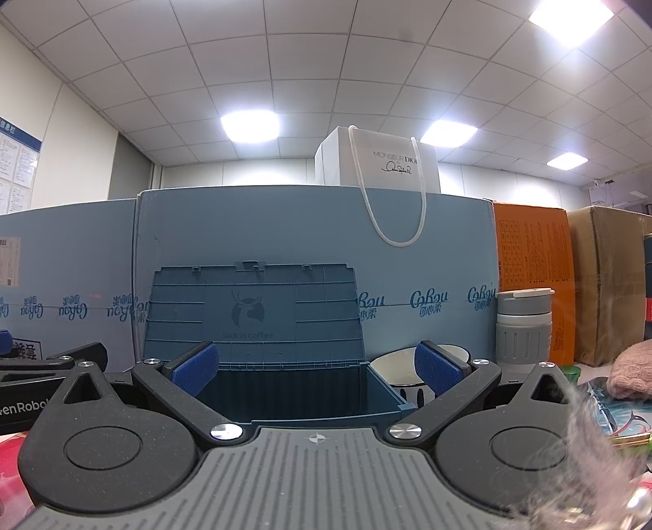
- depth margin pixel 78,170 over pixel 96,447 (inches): 81.3
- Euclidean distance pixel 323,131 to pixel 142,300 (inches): 134.6
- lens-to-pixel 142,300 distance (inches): 11.7
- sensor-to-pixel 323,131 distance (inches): 128.9
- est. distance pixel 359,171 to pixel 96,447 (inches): 13.9
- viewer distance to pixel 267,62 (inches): 79.4
